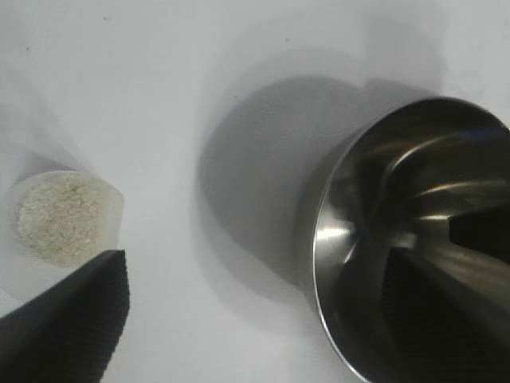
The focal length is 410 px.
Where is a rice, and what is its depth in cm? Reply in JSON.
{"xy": [64, 209], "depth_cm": 28.1}
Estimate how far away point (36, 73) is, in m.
0.28
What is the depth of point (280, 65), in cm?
34.2
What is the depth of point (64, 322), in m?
0.09
